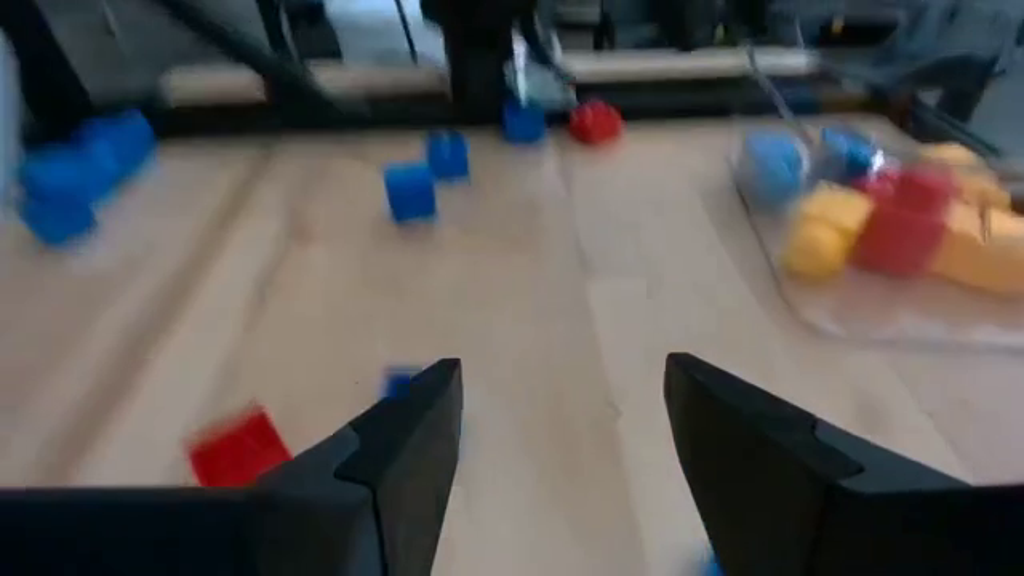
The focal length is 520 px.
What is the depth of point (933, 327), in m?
0.27
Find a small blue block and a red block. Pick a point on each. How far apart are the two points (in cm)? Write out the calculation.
Small blue block: at (407, 176), depth ~ 34.4 cm
Red block: at (240, 448), depth ~ 20.5 cm
Gap in the image plane ~ 14.3 cm
Depth gap = 34.4 - 20.5 = 13.9 cm
Total distance = sqrt(gap in the image plane**2 + depth gap**2) = sqrt(14.3**2 + 13.9**2) = 19.9 cm
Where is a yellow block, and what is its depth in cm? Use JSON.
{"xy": [834, 210], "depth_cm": 29.6}
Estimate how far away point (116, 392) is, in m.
0.25
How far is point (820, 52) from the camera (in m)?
0.53
